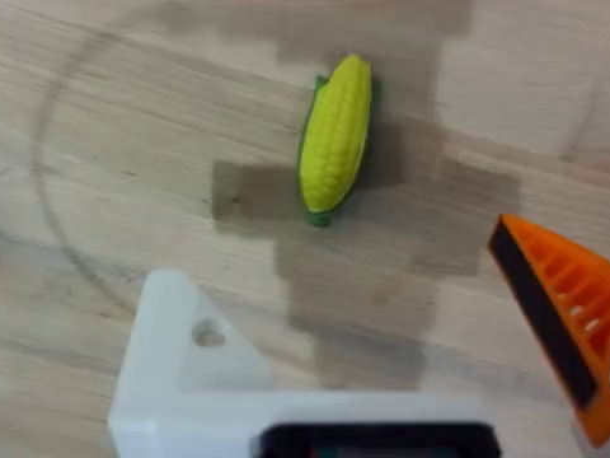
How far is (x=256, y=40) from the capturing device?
0.872 ft

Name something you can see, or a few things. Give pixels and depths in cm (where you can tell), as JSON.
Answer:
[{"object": "bare white holder", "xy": [186, 363]}, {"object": "corn cob", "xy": [336, 132], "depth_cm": 24.0}]

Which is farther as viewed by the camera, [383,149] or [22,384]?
[22,384]

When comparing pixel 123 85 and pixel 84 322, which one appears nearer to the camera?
pixel 123 85

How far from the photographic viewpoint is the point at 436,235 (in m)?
0.293

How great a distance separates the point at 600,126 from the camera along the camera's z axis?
28.1 centimetres

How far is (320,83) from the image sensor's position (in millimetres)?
256

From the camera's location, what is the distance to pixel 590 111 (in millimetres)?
279

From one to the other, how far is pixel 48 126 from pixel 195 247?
114 millimetres

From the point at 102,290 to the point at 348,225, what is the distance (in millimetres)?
166

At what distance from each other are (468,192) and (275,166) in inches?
4.62

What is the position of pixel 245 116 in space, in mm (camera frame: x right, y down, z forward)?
(-35, -67, 273)

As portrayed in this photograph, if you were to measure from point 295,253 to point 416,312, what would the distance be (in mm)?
87

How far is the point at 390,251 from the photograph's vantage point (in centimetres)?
29.4

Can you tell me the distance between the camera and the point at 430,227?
29.1 cm

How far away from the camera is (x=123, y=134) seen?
0.272 m

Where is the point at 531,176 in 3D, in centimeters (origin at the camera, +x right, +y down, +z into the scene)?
(13.4, -3.1, 28.6)
